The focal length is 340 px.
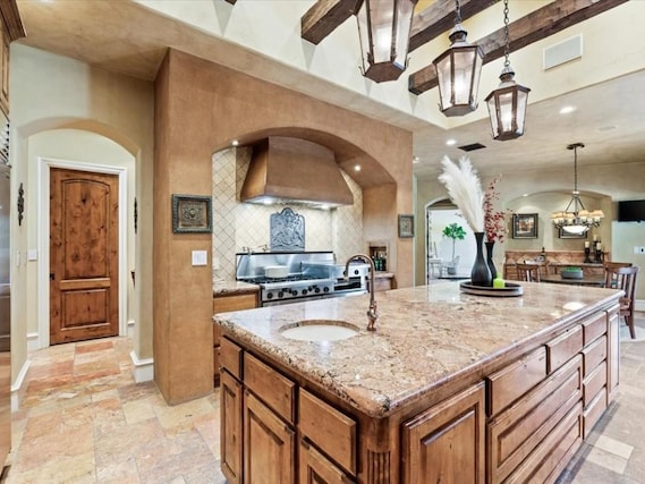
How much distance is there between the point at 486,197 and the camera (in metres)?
2.54

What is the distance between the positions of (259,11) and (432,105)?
2.48 m

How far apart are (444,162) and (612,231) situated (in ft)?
22.1

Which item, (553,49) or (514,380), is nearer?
(514,380)

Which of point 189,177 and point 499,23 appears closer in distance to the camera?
point 189,177

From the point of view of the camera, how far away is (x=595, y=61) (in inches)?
126

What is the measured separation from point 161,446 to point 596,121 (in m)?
5.81

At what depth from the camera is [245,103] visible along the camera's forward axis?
10.4ft

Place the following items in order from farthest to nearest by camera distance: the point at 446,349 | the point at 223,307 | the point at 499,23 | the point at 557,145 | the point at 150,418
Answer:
the point at 557,145, the point at 499,23, the point at 223,307, the point at 150,418, the point at 446,349

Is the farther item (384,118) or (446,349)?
(384,118)

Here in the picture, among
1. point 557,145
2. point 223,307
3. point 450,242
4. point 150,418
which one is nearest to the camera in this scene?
point 150,418

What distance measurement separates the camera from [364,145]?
4168 millimetres

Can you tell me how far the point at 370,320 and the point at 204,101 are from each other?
2417mm

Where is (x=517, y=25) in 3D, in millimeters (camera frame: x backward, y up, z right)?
(-3013, 1963, 1768)

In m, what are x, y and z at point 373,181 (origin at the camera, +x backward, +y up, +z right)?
(-4.91, 0.88, 0.75)

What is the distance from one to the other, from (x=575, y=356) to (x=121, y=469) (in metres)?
2.75

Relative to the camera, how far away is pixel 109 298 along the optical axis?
4715 mm

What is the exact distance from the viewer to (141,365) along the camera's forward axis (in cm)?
326

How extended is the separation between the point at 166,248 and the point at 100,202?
2667 millimetres

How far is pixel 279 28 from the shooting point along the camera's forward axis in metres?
2.93

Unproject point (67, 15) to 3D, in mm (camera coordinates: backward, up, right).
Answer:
(-2354, 1572, -1767)

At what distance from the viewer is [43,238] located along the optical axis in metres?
4.22

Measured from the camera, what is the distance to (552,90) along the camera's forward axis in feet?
11.5
